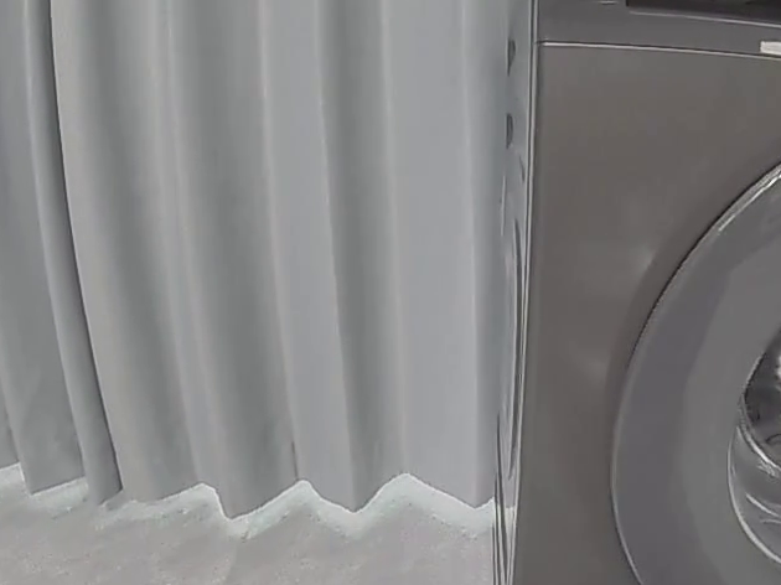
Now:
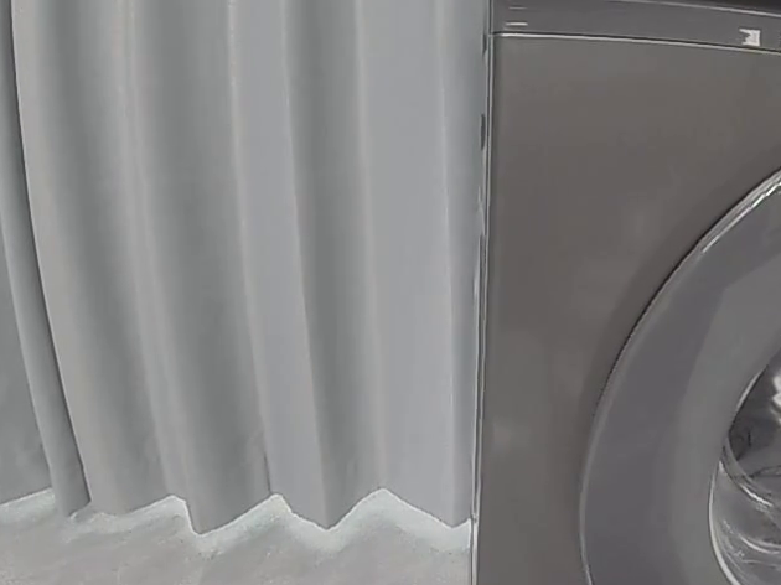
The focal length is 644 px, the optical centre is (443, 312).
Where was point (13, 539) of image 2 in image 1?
[46, 526]
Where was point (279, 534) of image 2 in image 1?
[308, 518]
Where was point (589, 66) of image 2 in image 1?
[621, 71]
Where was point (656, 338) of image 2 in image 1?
[679, 307]
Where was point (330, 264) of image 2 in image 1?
[359, 256]
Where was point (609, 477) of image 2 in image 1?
[639, 432]
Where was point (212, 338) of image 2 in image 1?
[245, 328]
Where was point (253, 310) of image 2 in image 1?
[284, 301]
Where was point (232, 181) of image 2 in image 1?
[264, 178]
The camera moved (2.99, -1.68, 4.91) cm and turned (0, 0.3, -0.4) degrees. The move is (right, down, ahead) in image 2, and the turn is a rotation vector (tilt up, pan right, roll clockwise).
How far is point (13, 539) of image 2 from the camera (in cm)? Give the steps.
Match in image 1: (46, 526)
Lens distortion: too large to triangulate
Estimated depth: about 93.9 cm
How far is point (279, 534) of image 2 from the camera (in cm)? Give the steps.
Match in image 1: (308, 518)
Lens distortion: too large to triangulate
Estimated depth: about 101.0 cm
